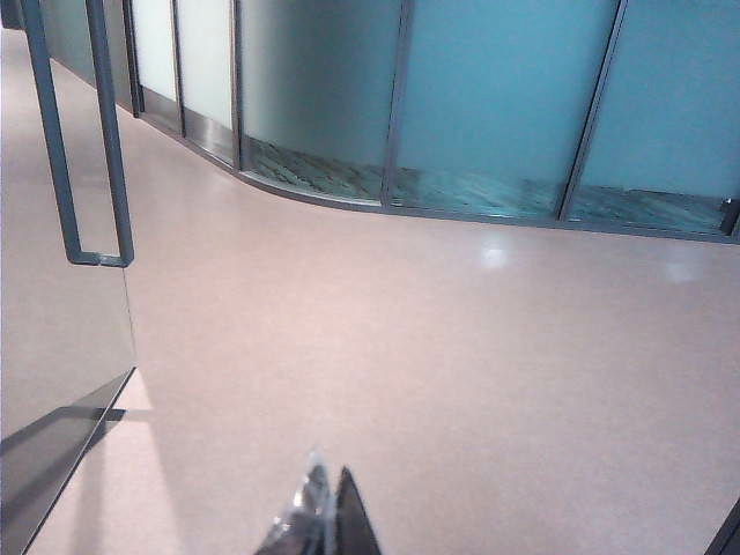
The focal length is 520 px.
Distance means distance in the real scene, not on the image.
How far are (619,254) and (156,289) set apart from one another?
6.485 ft

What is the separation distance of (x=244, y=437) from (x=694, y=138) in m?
2.45

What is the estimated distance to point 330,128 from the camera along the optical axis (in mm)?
2456

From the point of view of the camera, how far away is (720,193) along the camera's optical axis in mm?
2657

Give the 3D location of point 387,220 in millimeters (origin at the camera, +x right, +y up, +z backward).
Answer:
(38, 280, -2501)

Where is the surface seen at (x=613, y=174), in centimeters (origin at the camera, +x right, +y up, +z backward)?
(114.0, 51.3, -257.6)

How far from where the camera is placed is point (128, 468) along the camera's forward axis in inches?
42.74

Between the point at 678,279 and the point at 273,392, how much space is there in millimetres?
1831

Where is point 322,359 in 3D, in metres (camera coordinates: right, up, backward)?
(-0.164, -0.227, -1.483)

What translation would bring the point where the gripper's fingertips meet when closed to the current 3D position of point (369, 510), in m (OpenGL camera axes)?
(-0.012, -0.426, -0.959)

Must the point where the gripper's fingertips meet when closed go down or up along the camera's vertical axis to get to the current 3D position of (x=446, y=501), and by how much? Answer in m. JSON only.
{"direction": "down", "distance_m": 0.424}

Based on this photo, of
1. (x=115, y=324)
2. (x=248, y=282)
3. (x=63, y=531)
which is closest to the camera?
(x=63, y=531)

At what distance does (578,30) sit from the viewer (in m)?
2.24

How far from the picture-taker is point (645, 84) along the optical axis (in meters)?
2.37

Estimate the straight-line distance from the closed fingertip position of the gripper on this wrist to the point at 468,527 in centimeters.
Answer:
106.7

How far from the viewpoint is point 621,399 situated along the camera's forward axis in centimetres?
147.9

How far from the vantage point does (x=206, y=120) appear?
9.478ft

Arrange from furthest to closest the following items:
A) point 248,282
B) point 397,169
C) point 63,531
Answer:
point 397,169, point 248,282, point 63,531

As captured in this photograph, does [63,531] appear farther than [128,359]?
No

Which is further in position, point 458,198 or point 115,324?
point 458,198

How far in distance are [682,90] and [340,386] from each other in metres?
2.12

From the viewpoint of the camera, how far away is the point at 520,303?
1910mm

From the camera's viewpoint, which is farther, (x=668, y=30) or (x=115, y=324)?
(x=668, y=30)

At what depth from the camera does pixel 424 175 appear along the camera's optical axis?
8.354ft

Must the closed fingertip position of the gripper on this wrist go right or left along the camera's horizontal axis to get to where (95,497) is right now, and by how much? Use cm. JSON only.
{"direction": "left", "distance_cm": 53.8}

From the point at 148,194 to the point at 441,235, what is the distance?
1.35 meters

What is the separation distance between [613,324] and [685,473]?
2.249 feet
